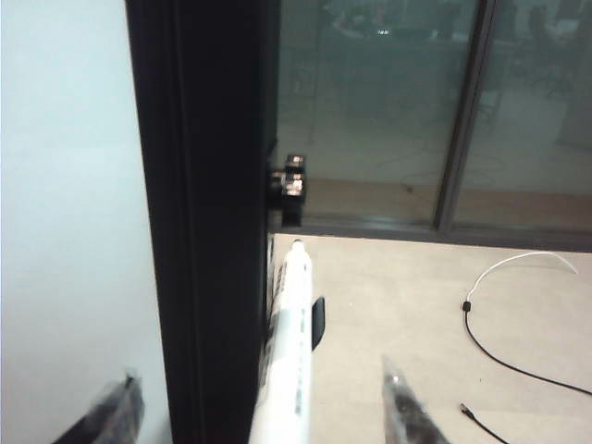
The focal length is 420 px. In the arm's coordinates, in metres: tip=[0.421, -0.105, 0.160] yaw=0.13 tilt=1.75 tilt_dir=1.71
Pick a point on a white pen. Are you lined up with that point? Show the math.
White pen: at (291, 362)
Where the gripper would land if lowered vertically: (260, 431)
Gap right in the image: about 0.007 m
Gap up in the image: about 0.023 m
Image right, in the arm's axes = (cos(yaw), sin(yaw)) = (cos(0.13), sin(0.13)) = (0.992, 0.130)
Image up, in the arm's axes = (-sin(yaw), cos(yaw)) = (-0.130, 0.992)
Move = gap right * image right + gap up * image up = 0.007 * (0.992, 0.130) + 0.023 * (-0.130, 0.992) = (0.004, 0.024) m
Target = tip + move = (0.421, -0.105) + (0.004, 0.024) = (0.425, -0.081) m
Length of the move = sqrt(0.004^2 + 0.024^2) = 0.024 m
Lined up (within 0.02 m)? 0.024 >= 0.02, so no
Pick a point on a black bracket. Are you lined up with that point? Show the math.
Black bracket: at (291, 190)
Where the gripper would land if lowered vertically: (260, 431)
Gap right in the image: about 0.003 m
Gap up in the image: about 0.039 m
Image right, in the arm's axes = (cos(yaw), sin(yaw)) = (cos(0.13), sin(0.13)) = (0.992, 0.130)
Image up, in the arm's axes = (-sin(yaw), cos(yaw)) = (-0.130, 0.992)
Move = gap right * image right + gap up * image up = 0.003 * (0.992, 0.130) + 0.039 * (-0.130, 0.992) = (-0.002, 0.039) m
Target = tip + move = (0.421, -0.105) + (-0.002, 0.039) = (0.419, -0.066) m
Length of the move = sqrt((-0.002)^2 + 0.039^2) = 0.039 m
Lined up (within 0.02 m)? 0.039 >= 0.02, so no
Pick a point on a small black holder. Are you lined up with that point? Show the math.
Small black holder: at (316, 322)
Where the gripper would land if lowered vertically: (260, 431)
Gap right in the image: about 0.015 m
Gap up in the image: about 0.051 m
Image right, in the arm's axes = (cos(yaw), sin(yaw)) = (cos(0.13), sin(0.13)) = (0.992, 0.130)
Image up, in the arm's axes = (-sin(yaw), cos(yaw)) = (-0.130, 0.992)
Move = gap right * image right + gap up * image up = 0.015 * (0.992, 0.130) + 0.051 * (-0.130, 0.992) = (0.008, 0.053) m
Target = tip + move = (0.421, -0.105) + (0.008, 0.053) = (0.429, -0.052) m
Length of the move = sqrt(0.008^2 + 0.053^2) = 0.054 m
Lined up (within 0.02 m)? 0.054 >= 0.02, so no
